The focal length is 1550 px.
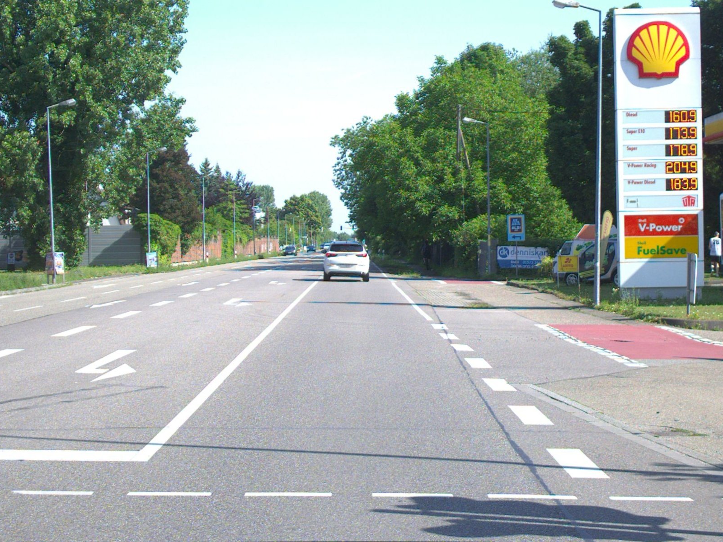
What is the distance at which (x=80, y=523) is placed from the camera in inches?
329

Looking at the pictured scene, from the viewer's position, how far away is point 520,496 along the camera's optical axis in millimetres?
9386

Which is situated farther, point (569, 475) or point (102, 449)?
point (102, 449)

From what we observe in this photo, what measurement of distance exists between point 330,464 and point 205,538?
270 cm

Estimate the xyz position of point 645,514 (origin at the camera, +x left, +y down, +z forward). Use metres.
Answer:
(-1.62, 1.38, 8.83)

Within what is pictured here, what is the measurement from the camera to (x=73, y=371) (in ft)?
58.2

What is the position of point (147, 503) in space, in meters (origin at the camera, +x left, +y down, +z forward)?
(1.24, 1.34, 8.98)

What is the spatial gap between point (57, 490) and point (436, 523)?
2.48 metres

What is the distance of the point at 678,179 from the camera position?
37041 mm

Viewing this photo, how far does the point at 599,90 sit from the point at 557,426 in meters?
55.9

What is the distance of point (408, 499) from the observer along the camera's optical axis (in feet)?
30.2

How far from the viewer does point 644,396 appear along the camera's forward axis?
50.5 feet

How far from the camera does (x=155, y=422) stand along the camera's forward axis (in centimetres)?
1310

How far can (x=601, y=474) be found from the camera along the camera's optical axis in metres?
10.4

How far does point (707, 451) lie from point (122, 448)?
4.33 meters

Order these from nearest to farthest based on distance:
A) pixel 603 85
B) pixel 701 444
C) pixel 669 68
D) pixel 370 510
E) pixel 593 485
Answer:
pixel 370 510
pixel 593 485
pixel 701 444
pixel 669 68
pixel 603 85

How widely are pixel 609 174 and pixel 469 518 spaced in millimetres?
58754

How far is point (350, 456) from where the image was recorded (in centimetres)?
1099

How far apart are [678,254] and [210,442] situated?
88.3 feet

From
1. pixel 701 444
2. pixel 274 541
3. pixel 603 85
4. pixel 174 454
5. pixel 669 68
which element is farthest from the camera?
pixel 603 85

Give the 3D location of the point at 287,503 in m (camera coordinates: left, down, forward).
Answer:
(0.43, 1.35, 9.05)

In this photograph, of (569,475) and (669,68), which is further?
(669,68)

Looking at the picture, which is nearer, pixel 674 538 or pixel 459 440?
pixel 674 538
